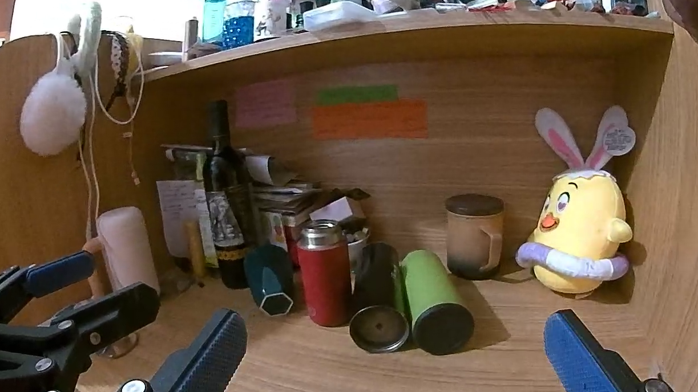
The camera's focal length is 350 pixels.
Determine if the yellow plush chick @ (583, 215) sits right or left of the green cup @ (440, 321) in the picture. right
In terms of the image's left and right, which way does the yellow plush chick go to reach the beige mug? left
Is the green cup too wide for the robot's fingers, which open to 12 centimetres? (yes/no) No.
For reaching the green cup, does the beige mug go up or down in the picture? down
